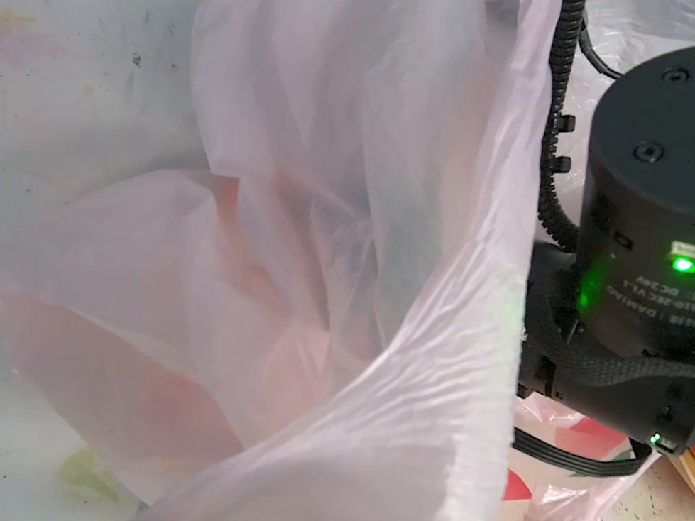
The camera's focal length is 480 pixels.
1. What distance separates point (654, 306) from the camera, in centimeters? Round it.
9
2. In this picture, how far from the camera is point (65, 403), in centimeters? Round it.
25
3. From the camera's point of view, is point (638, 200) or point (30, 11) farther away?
point (30, 11)
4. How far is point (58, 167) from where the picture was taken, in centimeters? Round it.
30
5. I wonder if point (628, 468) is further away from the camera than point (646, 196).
yep
